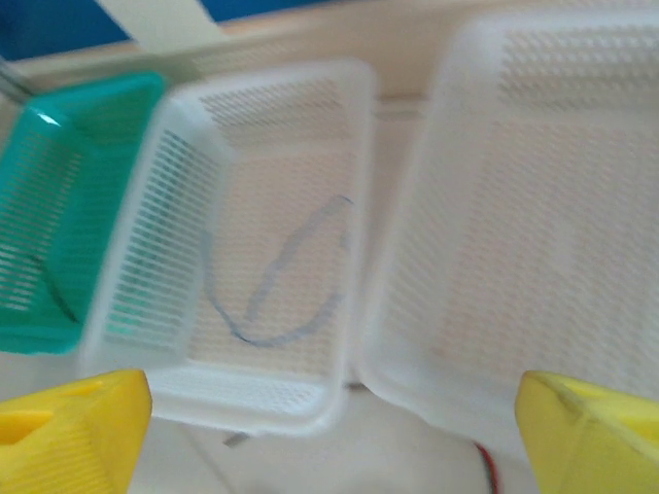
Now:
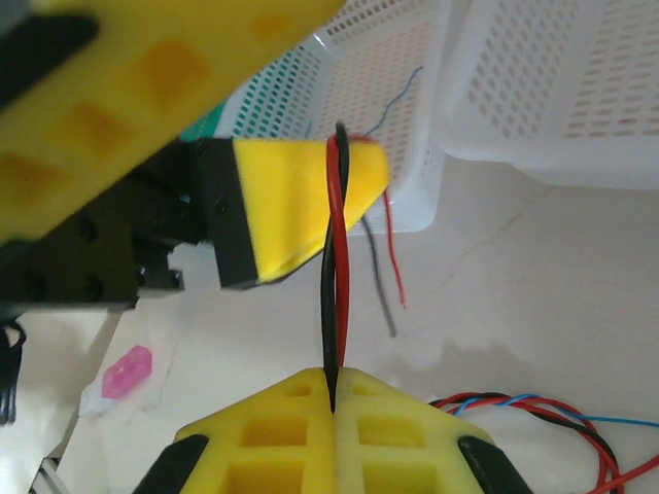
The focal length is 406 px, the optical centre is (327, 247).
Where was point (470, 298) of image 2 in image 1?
[369, 459]
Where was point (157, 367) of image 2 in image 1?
out of view
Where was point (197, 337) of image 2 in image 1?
hidden
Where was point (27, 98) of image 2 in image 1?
out of view
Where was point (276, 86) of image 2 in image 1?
[172, 199]
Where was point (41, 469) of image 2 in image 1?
out of view
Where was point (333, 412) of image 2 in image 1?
on the gripper
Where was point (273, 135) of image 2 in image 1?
[170, 253]
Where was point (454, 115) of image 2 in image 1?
[372, 346]
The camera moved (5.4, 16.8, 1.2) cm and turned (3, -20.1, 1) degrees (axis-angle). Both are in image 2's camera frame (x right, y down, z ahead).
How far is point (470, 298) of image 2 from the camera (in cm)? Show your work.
Same point in image 1: (369, 459)
Lens distortion: small
With the camera's turn undone = (369, 459) rotated by (-3, 20.1, -1) degrees = (534, 510)
Parallax in y = 510 - 298 = 212 px
Pixels from centre = 510 - 247 = 263 px
Depth = (focal length · move down - pixels from centre · move ahead) / parallax = (406 · 16.8 - 263 · 1.2) / 212 = (6820.8 - 315.6) / 212 = 6505.2 / 212 = 30.7 cm
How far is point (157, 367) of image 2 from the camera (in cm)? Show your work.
Same point in image 1: out of view, so can't triangulate
Depth ≈ 53.3 cm
